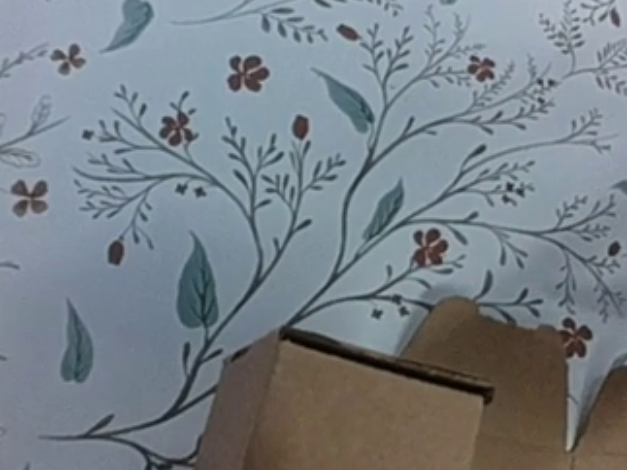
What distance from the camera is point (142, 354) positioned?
21.1 centimetres

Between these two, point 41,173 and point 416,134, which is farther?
point 416,134

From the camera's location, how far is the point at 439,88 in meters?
0.269

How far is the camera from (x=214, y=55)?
0.804ft

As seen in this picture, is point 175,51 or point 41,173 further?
point 175,51

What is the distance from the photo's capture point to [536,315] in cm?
25.4

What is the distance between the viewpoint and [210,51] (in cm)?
24.5

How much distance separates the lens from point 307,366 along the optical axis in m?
0.133

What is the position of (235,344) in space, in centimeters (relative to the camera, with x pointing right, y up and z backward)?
(-2.6, -3.7, -22.0)

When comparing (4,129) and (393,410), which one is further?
(4,129)

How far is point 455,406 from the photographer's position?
0.139m

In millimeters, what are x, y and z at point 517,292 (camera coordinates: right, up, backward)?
(81, -23, -254)

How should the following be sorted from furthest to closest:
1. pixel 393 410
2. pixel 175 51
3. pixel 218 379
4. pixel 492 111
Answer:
1. pixel 492 111
2. pixel 175 51
3. pixel 218 379
4. pixel 393 410

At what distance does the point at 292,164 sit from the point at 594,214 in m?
0.138

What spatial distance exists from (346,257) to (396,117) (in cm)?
6.2

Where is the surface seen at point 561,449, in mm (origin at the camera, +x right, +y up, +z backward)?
(97, -86, -240)

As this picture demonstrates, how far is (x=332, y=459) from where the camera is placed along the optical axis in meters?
0.130

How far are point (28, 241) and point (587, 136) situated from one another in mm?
240

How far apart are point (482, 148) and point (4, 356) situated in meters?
0.199

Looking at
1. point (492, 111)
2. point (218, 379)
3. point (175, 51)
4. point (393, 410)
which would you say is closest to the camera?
point (393, 410)

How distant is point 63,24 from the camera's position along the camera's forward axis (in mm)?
231

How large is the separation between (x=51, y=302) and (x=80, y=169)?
47mm

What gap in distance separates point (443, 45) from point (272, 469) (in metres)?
0.207
